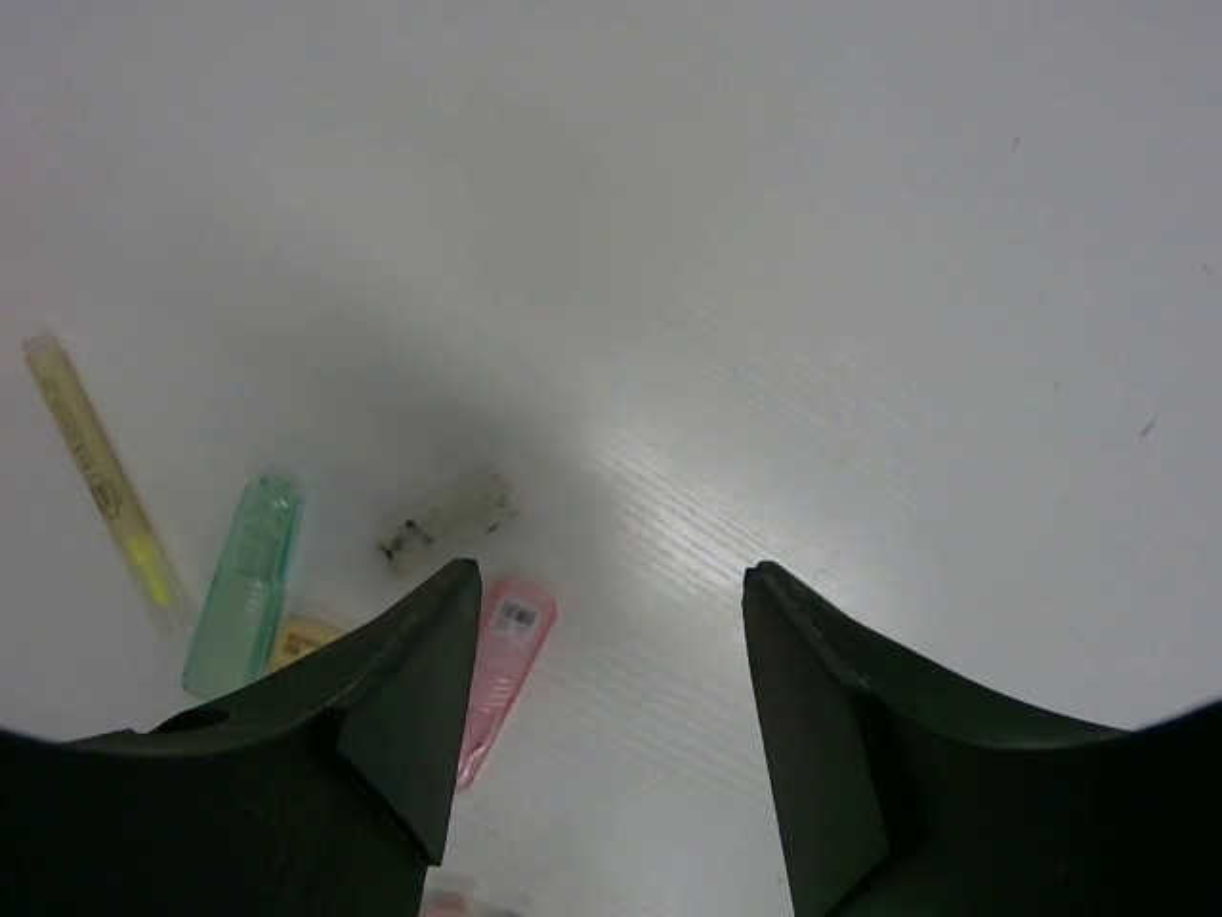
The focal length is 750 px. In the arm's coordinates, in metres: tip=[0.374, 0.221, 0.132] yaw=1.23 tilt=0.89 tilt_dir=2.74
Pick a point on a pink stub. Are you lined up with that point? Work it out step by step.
Pink stub: at (520, 612)
Spot straight below the gripper: (584, 533)
Gap right in the image ≈ -0.024 m
Gap up in the image ≈ -0.029 m
Image right, in the arm's axes = (cos(yaw), sin(yaw)) = (cos(1.23), sin(1.23)) = (0.334, 0.942)
Image up, in the arm's axes = (-sin(yaw), cos(yaw)) = (-0.942, 0.334)
Move = gap right * image right + gap up * image up = -0.024 * (0.334, 0.942) + (-0.029) * (-0.942, 0.334) = (0.019, -0.032) m
New position = tip + move = (0.374, 0.221) + (0.019, -0.032) = (0.393, 0.189) m
Distance to move = sqrt(0.019^2 + (-0.032)^2) = 0.037 m
Lined up (within 0.02 m)? 0.037 >= 0.02, so no
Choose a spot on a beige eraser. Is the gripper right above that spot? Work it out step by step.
Beige eraser: at (302, 635)
Spot straight below the gripper: (584, 533)
Gap right in the image ≈ -0.105 m
Gap up in the image ≈ -0.036 m
Image right, in the arm's axes = (cos(yaw), sin(yaw)) = (cos(1.23), sin(1.23)) = (0.334, 0.942)
Image up, in the arm's axes = (-sin(yaw), cos(yaw)) = (-0.942, 0.334)
Move = gap right * image right + gap up * image up = -0.105 * (0.334, 0.942) + (-0.036) * (-0.942, 0.334) = (-0.001, -0.111) m
New position = tip + move = (0.374, 0.221) + (-0.001, -0.111) = (0.373, 0.110) m
Distance to move = sqrt((-0.001)^2 + (-0.111)^2) = 0.111 m
Lined up (within 0.02 m)? 0.111 >= 0.02, so no
